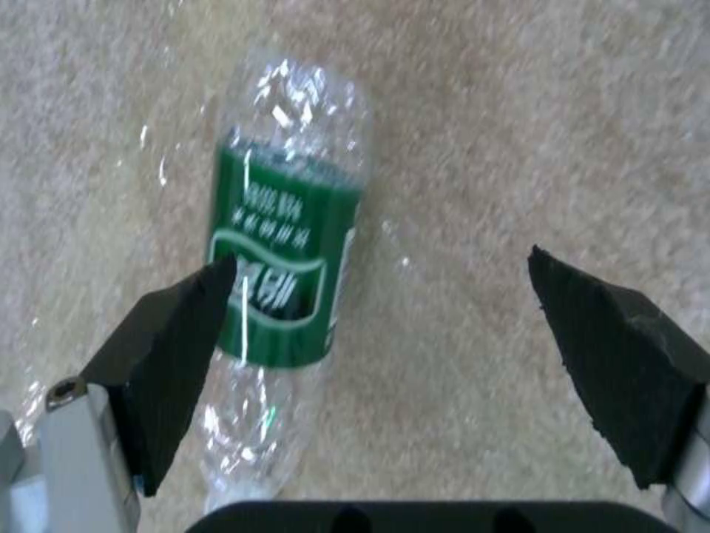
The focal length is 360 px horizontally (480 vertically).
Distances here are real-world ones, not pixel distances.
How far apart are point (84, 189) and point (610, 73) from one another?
29.8 centimetres

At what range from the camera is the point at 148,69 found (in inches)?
8.46

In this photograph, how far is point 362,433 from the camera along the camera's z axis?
18.6 cm

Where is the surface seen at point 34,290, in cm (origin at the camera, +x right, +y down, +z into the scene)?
(-23.3, 1.3, 26.1)

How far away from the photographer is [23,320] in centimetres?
26.7

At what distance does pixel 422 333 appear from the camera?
17.3 cm

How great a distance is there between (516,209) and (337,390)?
10.9cm

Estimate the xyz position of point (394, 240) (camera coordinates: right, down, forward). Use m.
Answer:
(0.019, -0.010, 0.176)

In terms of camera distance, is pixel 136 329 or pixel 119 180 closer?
pixel 136 329

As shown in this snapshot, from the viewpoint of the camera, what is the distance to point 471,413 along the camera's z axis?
0.169 meters

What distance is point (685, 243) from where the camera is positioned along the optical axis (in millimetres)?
138

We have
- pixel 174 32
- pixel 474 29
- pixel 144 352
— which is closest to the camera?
pixel 144 352

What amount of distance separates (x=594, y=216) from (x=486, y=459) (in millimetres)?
94

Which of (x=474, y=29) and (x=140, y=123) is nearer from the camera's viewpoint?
(x=474, y=29)

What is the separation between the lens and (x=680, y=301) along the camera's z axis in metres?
0.140

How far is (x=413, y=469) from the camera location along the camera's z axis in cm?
18.0

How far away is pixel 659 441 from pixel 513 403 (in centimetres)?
9.3

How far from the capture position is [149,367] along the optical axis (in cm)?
7.8

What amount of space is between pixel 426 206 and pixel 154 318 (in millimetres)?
120

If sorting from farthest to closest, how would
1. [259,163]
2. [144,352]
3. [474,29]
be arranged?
[474,29] → [259,163] → [144,352]

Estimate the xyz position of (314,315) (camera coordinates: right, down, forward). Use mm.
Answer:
(-16, 14, 141)

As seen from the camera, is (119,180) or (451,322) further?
(119,180)

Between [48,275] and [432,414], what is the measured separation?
273mm
